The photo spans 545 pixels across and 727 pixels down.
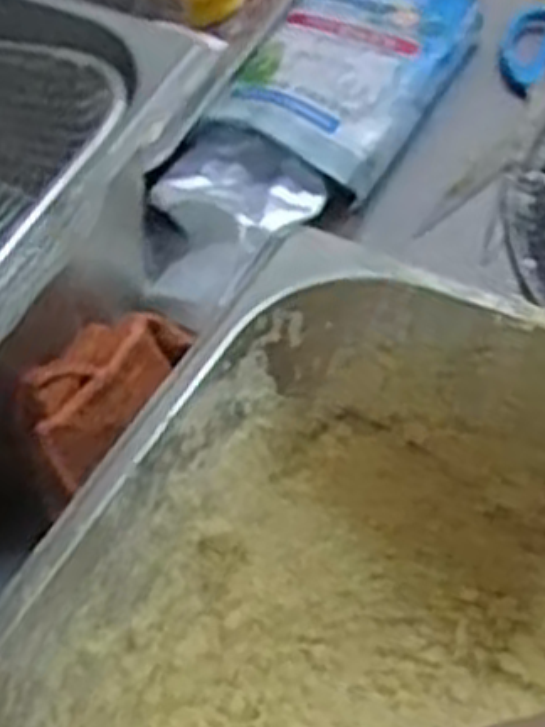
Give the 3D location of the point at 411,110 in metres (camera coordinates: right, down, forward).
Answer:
(0.081, -0.146, 0.763)

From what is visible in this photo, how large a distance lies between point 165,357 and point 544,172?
195 millimetres

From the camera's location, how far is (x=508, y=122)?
30.31 inches

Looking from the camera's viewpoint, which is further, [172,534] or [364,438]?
[364,438]

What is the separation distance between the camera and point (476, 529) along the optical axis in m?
0.548

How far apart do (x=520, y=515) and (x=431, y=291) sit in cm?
11.6

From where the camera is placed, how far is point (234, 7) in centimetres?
83.7

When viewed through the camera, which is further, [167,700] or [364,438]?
[364,438]

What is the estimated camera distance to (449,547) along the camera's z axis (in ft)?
1.789

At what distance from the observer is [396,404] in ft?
1.768

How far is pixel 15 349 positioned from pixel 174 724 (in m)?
0.192

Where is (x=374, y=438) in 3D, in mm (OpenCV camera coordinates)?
(44, 33, 549)

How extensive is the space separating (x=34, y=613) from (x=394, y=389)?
0.628 ft

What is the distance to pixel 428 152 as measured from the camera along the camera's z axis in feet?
2.528

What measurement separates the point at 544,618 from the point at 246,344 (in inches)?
7.09

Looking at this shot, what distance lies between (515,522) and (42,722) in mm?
227

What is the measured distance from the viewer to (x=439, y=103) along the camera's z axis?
0.791 metres

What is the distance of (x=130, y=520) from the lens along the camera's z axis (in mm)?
456

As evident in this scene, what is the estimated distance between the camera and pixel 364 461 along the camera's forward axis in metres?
0.549

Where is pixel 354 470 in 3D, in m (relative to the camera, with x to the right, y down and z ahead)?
(0.036, 0.047, 0.549)
